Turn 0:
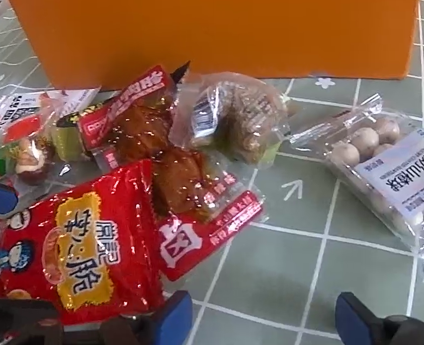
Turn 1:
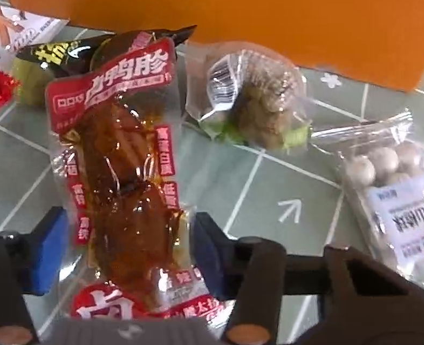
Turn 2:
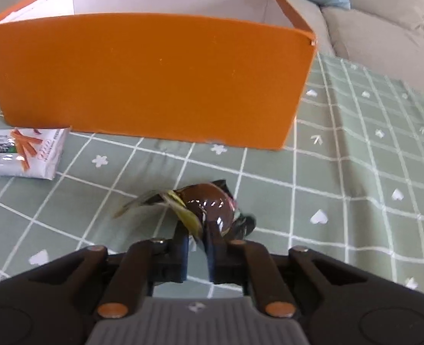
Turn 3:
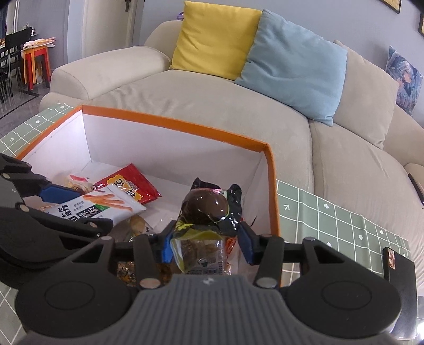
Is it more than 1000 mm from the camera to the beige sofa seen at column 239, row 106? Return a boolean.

False

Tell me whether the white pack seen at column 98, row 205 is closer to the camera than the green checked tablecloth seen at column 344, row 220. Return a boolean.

True

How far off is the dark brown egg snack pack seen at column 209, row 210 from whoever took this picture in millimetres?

136 mm.

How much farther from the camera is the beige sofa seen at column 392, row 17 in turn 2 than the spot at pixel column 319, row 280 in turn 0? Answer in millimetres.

590 mm.

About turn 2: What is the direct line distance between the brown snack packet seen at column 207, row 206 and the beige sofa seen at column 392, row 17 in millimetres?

1054 mm.

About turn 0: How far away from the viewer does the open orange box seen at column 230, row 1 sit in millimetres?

221 mm.

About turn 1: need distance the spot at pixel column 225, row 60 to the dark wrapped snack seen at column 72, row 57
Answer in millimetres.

84 mm.

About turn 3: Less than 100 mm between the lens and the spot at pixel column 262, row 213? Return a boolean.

False

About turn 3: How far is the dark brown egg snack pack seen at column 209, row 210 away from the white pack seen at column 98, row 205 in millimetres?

123 mm.

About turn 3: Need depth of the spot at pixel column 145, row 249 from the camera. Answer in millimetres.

79 mm.

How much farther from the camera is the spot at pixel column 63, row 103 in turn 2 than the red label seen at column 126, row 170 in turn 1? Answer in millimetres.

85 mm.

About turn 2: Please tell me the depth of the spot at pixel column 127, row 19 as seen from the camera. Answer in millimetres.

170 mm.

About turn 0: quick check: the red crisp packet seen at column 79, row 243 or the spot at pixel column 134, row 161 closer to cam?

The red crisp packet seen at column 79, row 243.

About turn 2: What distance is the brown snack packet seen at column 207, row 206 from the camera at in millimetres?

140 mm.

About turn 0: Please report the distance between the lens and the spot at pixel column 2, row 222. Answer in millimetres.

200 mm.

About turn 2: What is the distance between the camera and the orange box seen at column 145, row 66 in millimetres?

199 mm.

